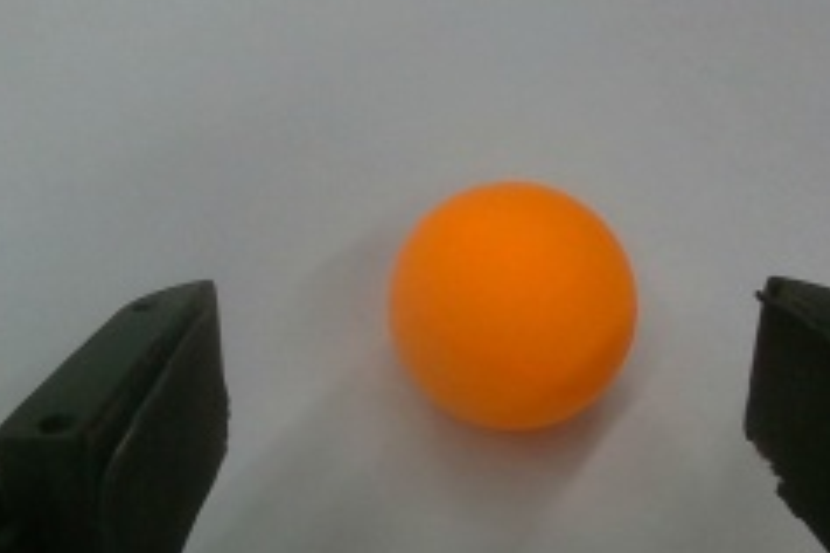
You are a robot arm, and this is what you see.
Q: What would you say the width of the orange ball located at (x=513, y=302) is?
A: 3.7 cm
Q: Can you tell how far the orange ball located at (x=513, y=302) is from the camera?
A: 10.8 cm
